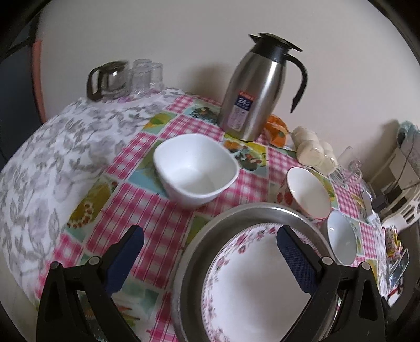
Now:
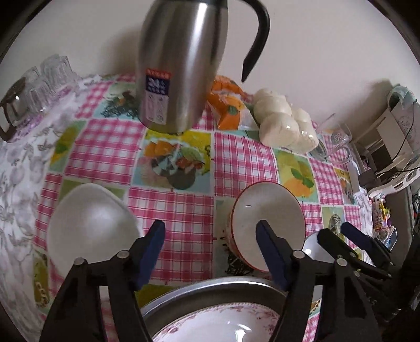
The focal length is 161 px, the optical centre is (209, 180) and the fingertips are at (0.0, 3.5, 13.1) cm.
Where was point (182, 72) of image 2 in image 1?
[258, 100]
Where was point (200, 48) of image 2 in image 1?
[269, 88]
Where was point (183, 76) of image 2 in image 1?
[257, 103]
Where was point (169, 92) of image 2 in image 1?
[249, 109]
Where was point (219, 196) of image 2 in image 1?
[272, 181]
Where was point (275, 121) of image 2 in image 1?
[308, 144]
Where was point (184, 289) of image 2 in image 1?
[260, 205]
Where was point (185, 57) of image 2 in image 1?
[261, 91]
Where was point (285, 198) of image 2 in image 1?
[317, 186]
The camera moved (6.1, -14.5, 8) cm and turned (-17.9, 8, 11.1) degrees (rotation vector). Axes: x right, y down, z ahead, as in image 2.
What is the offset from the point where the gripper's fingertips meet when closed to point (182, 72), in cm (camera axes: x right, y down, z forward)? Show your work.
Same point in image 1: (258, 100)
Lens distortion: too large to triangulate
Depth by eye ≈ 16.4 cm
Right of the camera ≈ -3.3 cm
Down from the camera ≈ -13.4 cm
Offset = (right, down, depth) − fingertips = (-3.3, -13.4, 16.4) − (0.0, 3.5, 13.1) = (-3.3, -16.9, 3.3) cm
Between the fingers? no
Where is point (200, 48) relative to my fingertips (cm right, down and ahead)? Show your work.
Same point in image 1: (269, 88)
Lens distortion: too large to triangulate
Depth by eye ≈ 14.5 cm
Right of the camera ≈ -1.1 cm
Down from the camera ≈ -15.9 cm
Offset = (right, down, depth) − fingertips = (-1.1, -15.9, 14.5) − (0.0, 3.5, 13.1) = (-1.1, -19.4, 1.4) cm
Between the fingers? no
